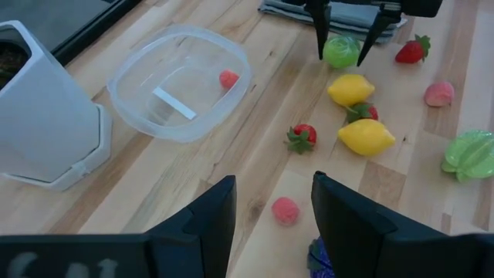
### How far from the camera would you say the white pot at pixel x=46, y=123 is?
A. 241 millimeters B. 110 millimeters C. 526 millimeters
A

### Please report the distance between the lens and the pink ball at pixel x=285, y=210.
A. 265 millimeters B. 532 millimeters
A

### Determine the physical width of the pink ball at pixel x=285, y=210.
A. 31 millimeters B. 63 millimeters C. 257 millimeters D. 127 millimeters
A

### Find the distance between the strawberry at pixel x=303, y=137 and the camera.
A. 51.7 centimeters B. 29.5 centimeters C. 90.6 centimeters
B

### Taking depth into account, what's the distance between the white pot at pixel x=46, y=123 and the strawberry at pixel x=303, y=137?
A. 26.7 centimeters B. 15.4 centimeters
A

